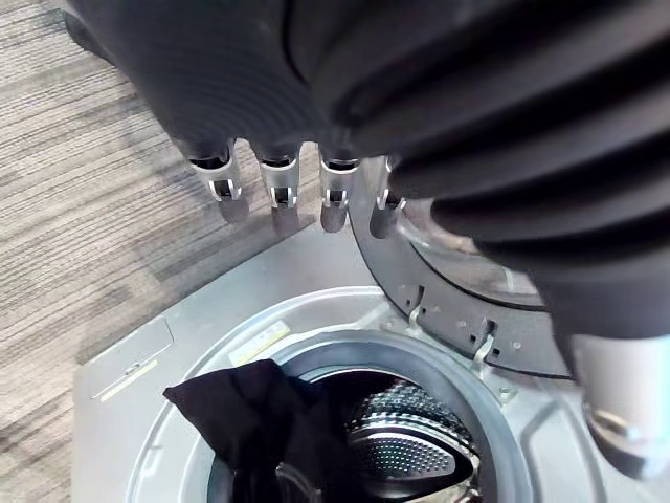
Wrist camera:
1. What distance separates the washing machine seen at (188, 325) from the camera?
The washing machine seen at (188, 325) sits about 512 millimeters away.
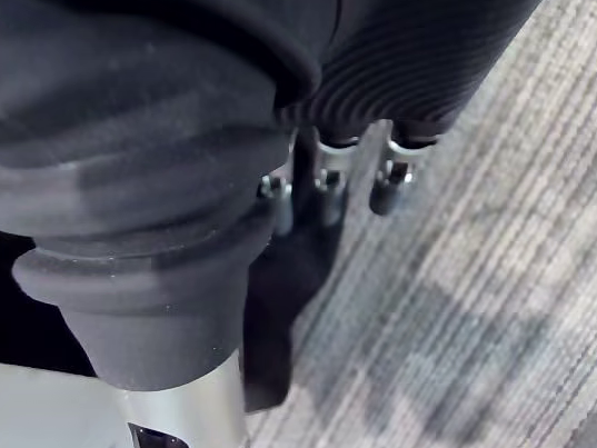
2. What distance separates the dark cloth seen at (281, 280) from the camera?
The dark cloth seen at (281, 280) sits about 259 millimeters away.
